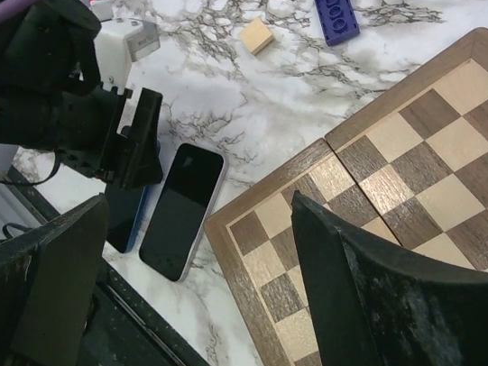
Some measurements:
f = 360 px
The off-center distance of the chessboard at pixel (408, 169) from the gripper centerline is 6 in to the right.
The image puts the chessboard at pixel (408, 169) at a depth of 10 in.
The approach-axis offset between the TCP and the phone at pixel (191, 185) is 6 in.
